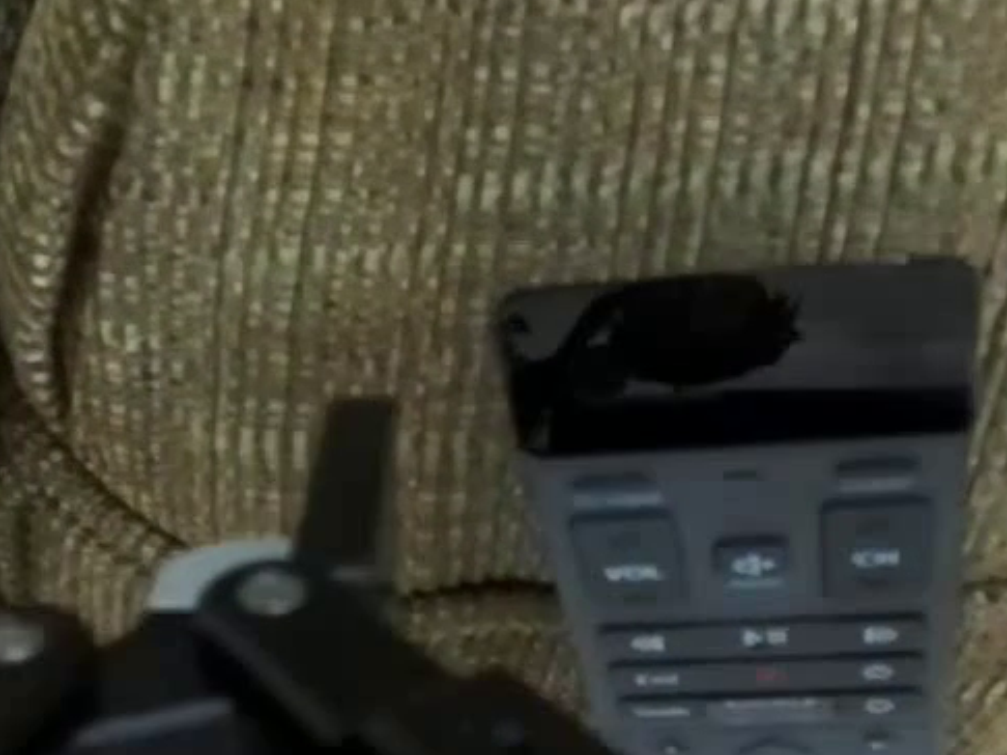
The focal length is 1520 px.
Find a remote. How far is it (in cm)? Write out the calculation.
Pixel: (738, 399)
Endpoints: (549, 561), (962, 534)
Apparent size = sqrt((962 - 549)^2 + (561 - 534)^2) = 414 px
Real size: about 4.2 cm
Depth = focal length * real size / apparent size = 1520 * 4.2 / 414 = 15.4 cm
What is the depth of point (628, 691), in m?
0.180
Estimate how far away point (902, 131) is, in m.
0.171
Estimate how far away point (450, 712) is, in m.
0.095
